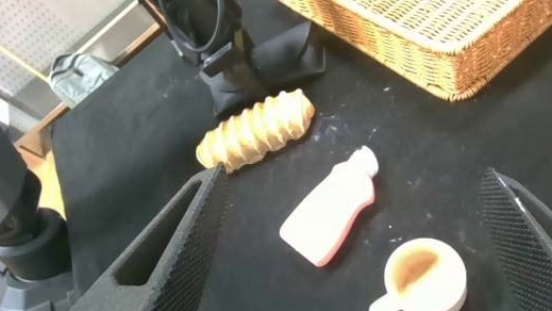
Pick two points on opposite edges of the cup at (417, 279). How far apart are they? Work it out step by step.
Real span ≈ 5.6 cm
Opposite edges: (384, 277), (466, 283)
Apparent span = √((466 - 384)² + (283 - 277)²) = 82 px
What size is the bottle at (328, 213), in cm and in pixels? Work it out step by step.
Real span ≈ 11.3 cm
Opposite edges: (298, 252), (374, 156)
Apparent span = √((374 - 298)² + (252 - 156)²) = 122 px
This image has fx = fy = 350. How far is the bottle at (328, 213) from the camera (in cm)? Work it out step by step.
Distance from the camera = focal length · real span / apparent span = 350 · 11.3 / 122 = 32.4 cm
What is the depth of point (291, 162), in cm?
38.8
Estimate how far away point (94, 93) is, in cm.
64.6
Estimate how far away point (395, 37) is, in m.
0.345
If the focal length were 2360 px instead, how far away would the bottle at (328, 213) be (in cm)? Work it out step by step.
Distance from the camera = focal length · real span / apparent span = 2360 · 11.3 / 122 = 218.6 cm
